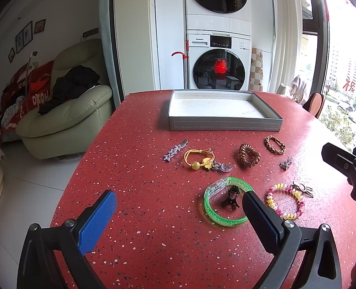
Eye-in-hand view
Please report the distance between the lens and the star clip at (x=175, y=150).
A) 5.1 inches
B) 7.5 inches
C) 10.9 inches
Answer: C) 10.9 inches
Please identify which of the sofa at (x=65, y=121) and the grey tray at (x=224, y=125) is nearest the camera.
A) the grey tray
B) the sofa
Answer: A) the grey tray
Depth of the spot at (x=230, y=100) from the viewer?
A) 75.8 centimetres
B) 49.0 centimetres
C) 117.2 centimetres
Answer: B) 49.0 centimetres
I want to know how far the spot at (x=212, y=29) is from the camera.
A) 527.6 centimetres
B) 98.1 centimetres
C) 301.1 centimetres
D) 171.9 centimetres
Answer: B) 98.1 centimetres
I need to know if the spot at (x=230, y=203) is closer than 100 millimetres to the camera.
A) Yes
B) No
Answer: B) No
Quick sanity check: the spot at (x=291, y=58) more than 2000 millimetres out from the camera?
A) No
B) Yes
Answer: A) No
